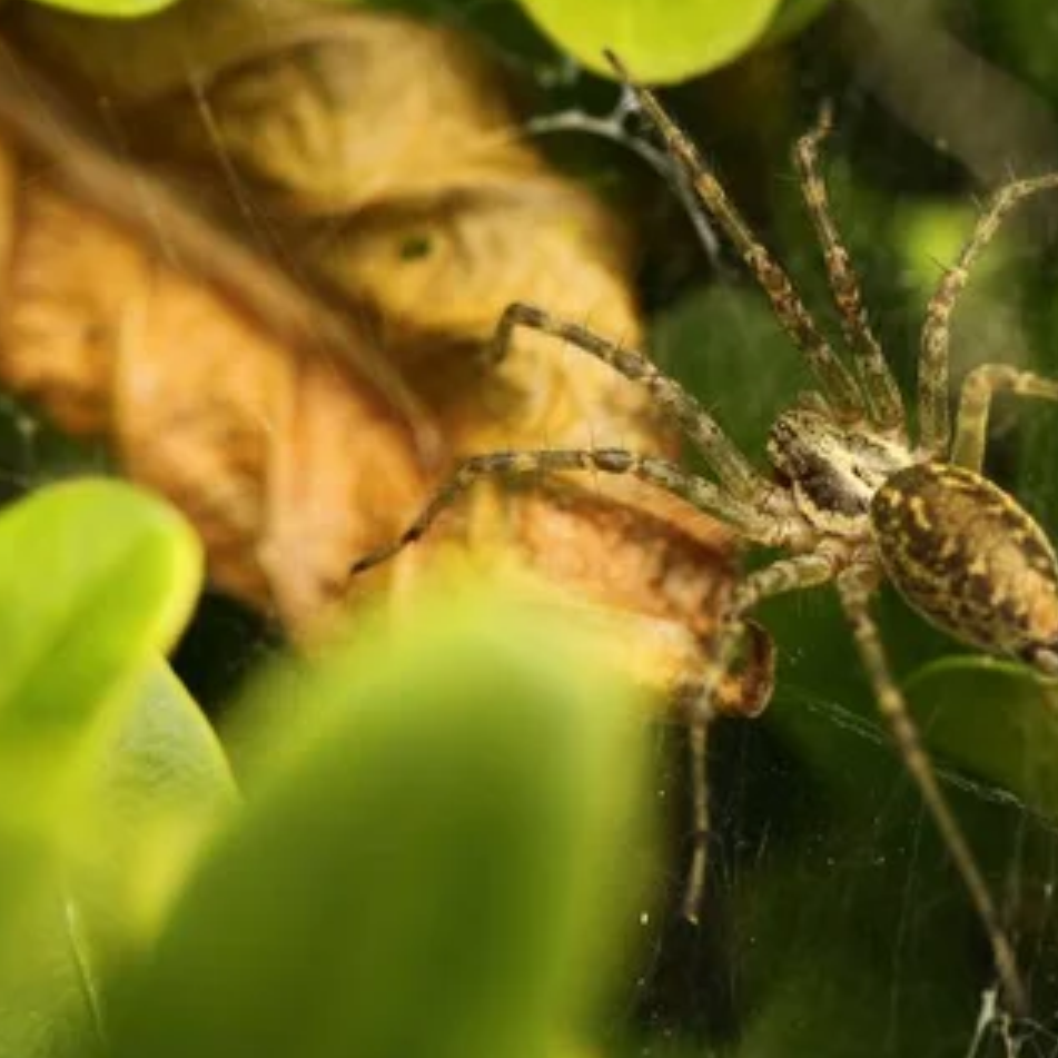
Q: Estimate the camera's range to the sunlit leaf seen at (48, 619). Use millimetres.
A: It's 98 mm away.
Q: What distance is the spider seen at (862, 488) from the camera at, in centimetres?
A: I'd estimate 14.7 cm.
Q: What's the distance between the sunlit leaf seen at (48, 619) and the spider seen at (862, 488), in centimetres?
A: That's roughly 5.7 cm.
